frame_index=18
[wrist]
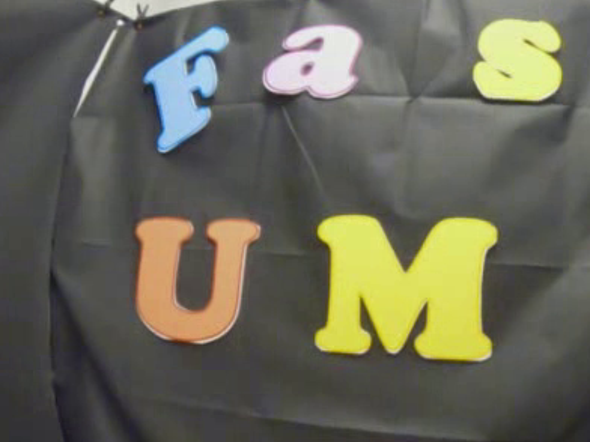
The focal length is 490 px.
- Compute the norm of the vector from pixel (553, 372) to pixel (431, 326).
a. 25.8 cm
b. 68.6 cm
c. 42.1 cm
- a
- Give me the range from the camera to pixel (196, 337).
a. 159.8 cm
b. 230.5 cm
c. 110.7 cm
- c
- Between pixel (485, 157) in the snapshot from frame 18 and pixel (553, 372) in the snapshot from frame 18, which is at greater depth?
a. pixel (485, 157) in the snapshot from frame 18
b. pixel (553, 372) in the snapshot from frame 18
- a
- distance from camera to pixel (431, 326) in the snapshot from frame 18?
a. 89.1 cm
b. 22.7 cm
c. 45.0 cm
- a
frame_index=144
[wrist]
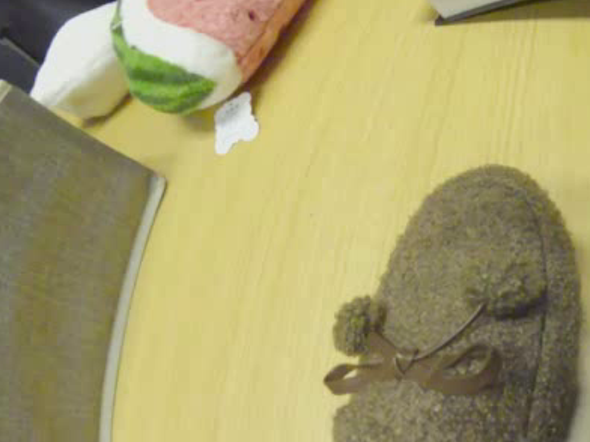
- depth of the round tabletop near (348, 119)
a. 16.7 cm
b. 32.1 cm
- b
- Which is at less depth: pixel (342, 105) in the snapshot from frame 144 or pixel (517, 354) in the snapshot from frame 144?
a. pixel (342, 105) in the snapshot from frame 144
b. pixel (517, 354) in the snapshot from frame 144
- b
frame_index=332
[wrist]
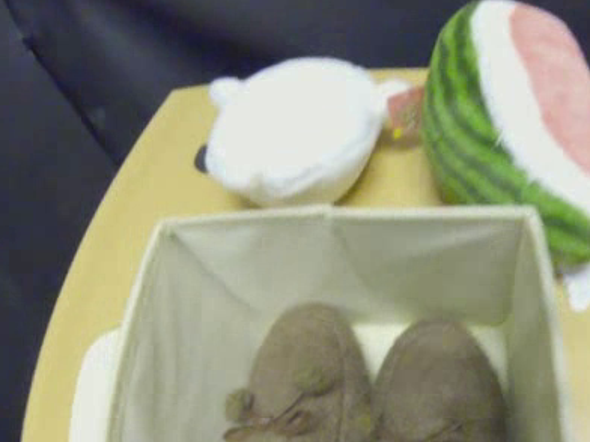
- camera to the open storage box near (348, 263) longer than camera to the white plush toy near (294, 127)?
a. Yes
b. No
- b
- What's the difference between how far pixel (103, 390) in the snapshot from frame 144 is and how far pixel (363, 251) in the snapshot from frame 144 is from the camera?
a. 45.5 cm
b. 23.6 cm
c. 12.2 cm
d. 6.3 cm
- d
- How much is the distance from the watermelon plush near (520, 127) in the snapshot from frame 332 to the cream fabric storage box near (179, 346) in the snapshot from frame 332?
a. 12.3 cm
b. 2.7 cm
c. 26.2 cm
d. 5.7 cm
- c
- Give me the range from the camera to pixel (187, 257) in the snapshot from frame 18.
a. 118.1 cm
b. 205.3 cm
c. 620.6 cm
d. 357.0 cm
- a
